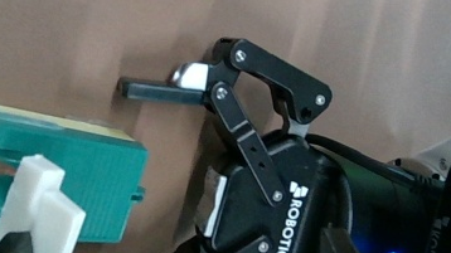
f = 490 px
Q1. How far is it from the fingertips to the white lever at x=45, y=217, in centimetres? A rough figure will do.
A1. ~4 cm

